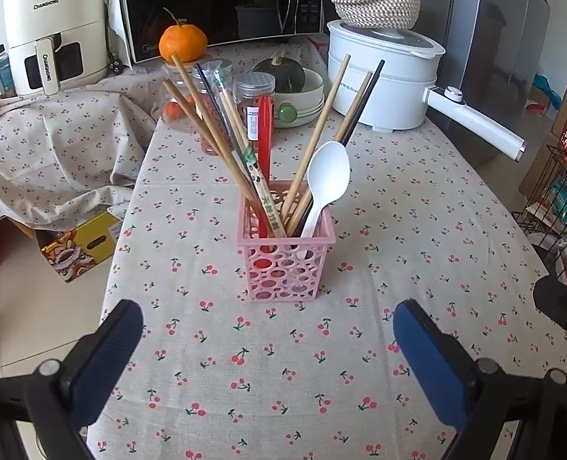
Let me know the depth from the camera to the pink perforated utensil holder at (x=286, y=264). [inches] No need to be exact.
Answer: about 10 inches
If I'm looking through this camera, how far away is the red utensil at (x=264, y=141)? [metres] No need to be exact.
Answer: about 0.24 metres
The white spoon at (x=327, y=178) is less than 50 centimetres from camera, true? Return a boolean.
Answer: true
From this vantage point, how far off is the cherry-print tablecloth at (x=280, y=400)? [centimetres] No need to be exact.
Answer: about 23 centimetres
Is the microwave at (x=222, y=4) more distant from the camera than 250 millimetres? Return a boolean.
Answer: true
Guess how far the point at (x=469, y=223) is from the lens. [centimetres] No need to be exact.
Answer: about 38 centimetres
